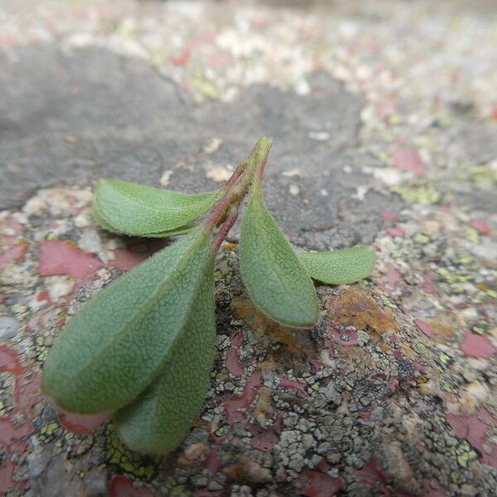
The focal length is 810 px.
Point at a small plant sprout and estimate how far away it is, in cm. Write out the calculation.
Position in the image: (176, 303)
Endpoints: (65, 410), (271, 144)
Apparent size = √((271 - 65)² + (410 - 144)²) = 336 px
Physical size ≈ 3.0 cm
Depth = focal length × physical size / apparent size = 810 × 3.0 / 336 = 7.2 cm
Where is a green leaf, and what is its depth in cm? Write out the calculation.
Position in the image: (175, 384)
Endpoints: (142, 451), (213, 265)
Apparent size = √((213 - 142)² + (451 - 265)²) = 199 px
Physical size ≈ 1.7 cm
Depth = focal length × physical size / apparent size = 810 × 1.7 / 199 = 6.9 cm
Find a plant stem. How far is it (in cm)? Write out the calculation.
Position in the image: (238, 189)
Endpoints: (214, 245), (267, 137)
Apparent size = √((267 - 214)² + (245 - 137)²) = 120 px
Physical size ≈ 1.2 cm
Depth = focal length × physical size / apparent size = 810 × 1.2 / 120 = 8.1 cm
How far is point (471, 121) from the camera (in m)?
0.116
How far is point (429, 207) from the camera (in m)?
0.102
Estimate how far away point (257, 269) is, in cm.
7.5
